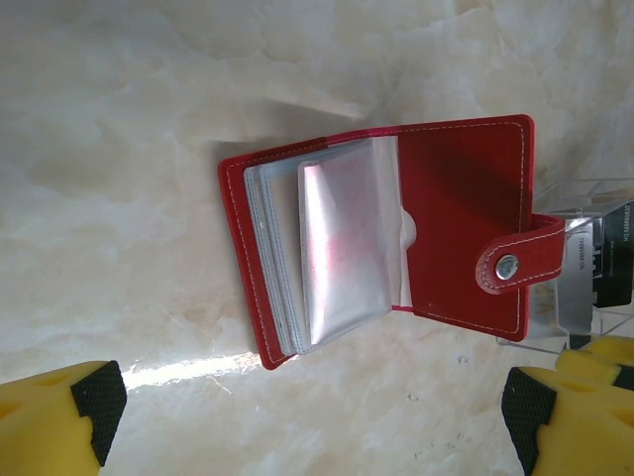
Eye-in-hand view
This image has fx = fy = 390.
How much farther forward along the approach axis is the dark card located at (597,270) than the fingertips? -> 17.5 centimeters
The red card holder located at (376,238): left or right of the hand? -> Right
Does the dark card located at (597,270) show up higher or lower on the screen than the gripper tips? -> Higher
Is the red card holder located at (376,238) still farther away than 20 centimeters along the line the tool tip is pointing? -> No
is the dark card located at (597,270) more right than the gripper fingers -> Yes
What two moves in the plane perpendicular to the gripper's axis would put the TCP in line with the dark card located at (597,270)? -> Right 20.7 centimeters and down 7.0 centimeters
